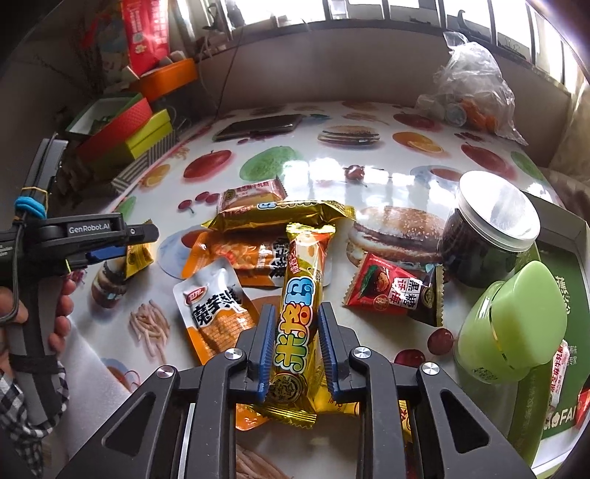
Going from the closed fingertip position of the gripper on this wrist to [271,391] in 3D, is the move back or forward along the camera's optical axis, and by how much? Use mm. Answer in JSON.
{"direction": "back", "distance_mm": 37}

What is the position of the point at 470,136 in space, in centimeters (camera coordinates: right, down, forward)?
(31.6, -20.4, 27.5)

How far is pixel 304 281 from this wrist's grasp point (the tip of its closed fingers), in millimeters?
20

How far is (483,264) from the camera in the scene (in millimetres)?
114

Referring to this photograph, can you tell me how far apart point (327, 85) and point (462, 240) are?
1.689ft

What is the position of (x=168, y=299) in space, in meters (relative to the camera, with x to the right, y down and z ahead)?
(-0.109, 0.042, 0.172)

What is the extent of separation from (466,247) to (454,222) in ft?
0.07

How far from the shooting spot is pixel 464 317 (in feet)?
0.39

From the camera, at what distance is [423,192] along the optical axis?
0.20 meters

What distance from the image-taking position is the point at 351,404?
90 millimetres

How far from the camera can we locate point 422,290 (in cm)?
11.5

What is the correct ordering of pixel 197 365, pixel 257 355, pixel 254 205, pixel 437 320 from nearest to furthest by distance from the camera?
pixel 257 355, pixel 437 320, pixel 197 365, pixel 254 205

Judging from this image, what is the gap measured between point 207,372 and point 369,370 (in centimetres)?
5.5

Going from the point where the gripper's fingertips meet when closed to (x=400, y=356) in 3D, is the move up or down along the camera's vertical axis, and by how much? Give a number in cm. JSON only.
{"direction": "down", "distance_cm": 2.7}

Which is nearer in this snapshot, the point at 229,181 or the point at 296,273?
the point at 296,273

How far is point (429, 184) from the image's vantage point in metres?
0.20

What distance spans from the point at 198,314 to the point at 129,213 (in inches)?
9.95

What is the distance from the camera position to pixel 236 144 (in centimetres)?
35.0

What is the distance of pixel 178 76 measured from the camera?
0.41 metres

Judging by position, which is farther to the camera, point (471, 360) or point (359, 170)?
point (359, 170)

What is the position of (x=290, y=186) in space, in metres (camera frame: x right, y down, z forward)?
(-0.004, -0.070, 0.238)

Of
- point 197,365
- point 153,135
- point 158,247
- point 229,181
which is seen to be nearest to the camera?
point 197,365

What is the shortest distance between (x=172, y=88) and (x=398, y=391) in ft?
2.24

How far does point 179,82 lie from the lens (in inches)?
16.47

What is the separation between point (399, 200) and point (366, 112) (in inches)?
11.31

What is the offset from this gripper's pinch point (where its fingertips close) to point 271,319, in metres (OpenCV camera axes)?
(-0.012, -0.003, -0.024)

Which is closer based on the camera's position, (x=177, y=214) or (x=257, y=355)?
(x=257, y=355)
